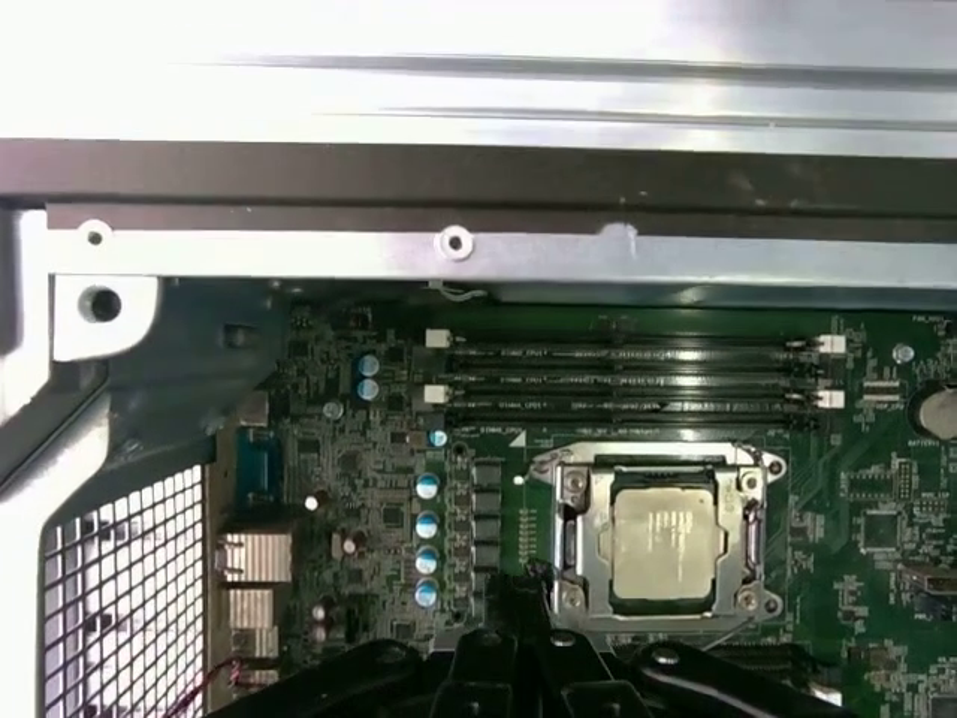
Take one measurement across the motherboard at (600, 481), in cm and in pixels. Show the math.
Real span ≈ 12.9 cm
Opposite edges: (595, 631), (606, 307)
Span in the image = √((606 − 595)² + (631 − 307)²) = 324 px
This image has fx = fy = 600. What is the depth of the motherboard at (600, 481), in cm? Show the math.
Distance from the camera = focal length × real span ÷ span in the image = 600 × 12.9 ÷ 324 = 23.9 cm
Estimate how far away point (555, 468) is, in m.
0.233
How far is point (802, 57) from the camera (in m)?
0.251
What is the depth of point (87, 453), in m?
0.097
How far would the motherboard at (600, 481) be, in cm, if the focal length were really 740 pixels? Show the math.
Distance from the camera = focal length × real span ÷ span in the image = 740 × 12.9 ÷ 324 = 29.5 cm
